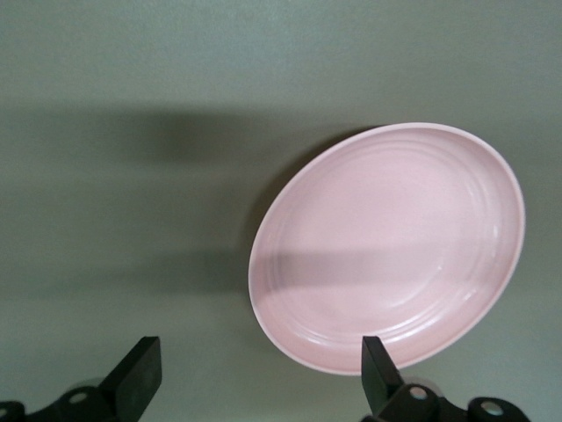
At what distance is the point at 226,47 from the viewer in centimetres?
18.2

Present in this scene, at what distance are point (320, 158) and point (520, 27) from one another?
0.147 metres

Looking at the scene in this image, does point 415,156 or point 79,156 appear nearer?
point 79,156

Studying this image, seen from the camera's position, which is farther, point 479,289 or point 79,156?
point 479,289

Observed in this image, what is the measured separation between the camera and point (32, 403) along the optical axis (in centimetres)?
25.6

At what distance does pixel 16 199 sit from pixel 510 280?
366 millimetres

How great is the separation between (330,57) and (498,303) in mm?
255

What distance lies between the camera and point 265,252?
226 mm

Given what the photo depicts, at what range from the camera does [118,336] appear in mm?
244

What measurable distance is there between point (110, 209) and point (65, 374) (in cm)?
14.0

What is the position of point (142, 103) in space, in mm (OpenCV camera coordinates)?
(-78, -61, 186)

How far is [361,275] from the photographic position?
257 millimetres

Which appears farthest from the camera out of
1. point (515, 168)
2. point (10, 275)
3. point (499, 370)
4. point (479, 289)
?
point (499, 370)

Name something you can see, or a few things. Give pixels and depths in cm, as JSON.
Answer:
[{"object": "pink plate", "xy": [386, 246], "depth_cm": 25.1}]

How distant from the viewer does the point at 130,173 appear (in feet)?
0.656

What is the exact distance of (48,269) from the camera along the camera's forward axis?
0.705 ft

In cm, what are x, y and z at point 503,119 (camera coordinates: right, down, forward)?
(14.8, -6.4, 22.6)

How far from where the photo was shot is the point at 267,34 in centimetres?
18.2
